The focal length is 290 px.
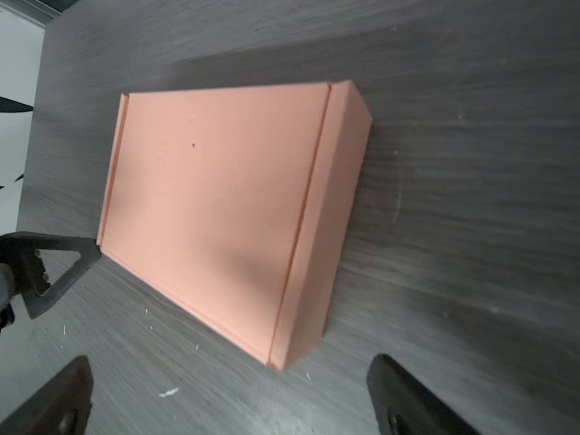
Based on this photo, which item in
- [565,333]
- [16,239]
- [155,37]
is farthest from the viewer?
[155,37]

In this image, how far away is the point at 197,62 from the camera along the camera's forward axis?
0.20m

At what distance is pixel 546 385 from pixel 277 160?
0.366 feet

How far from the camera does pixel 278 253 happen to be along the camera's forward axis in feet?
0.38

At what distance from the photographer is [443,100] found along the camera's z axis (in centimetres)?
13.0

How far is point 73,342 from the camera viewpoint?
0.27 metres

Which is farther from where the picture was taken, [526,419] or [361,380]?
[361,380]

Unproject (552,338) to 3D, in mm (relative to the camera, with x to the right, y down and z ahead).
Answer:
(81, 36, 112)

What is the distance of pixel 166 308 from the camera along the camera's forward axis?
20.0 centimetres

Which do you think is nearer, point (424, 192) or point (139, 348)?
point (424, 192)

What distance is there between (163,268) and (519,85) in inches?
6.59

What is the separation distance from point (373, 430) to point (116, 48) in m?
0.36

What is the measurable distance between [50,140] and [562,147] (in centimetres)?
48.3

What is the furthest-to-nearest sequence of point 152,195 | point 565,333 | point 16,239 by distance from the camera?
point 16,239
point 152,195
point 565,333

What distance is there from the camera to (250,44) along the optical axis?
180mm

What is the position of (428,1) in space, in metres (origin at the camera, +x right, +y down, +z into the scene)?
(0.057, -0.087, 0.134)

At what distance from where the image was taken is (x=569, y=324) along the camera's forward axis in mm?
110

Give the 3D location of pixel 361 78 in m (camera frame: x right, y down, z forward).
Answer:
(0.033, -0.063, 0.146)

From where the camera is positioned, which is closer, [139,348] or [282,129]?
[282,129]

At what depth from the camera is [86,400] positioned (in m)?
0.08

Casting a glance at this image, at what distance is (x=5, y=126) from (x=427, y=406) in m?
0.65

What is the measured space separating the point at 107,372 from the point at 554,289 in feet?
0.96

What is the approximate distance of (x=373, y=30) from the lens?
0.14 metres
